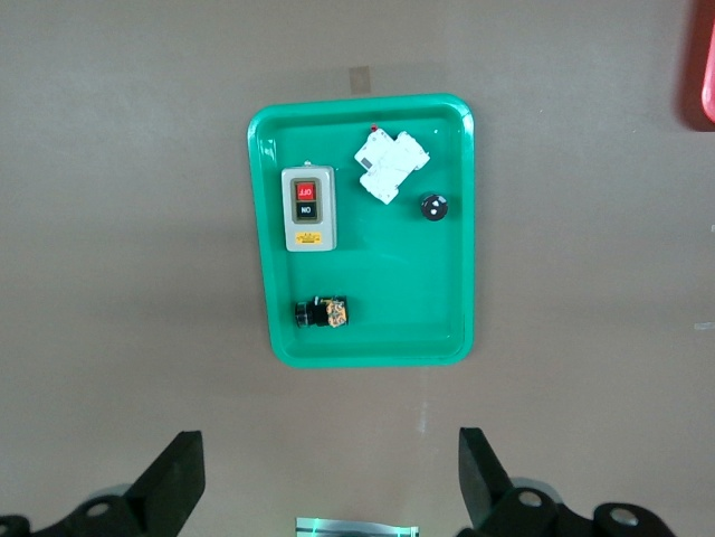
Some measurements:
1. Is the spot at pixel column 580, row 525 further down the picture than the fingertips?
yes
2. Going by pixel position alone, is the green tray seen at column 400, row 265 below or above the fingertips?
above
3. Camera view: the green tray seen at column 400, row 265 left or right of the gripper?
right
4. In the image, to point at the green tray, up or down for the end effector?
up
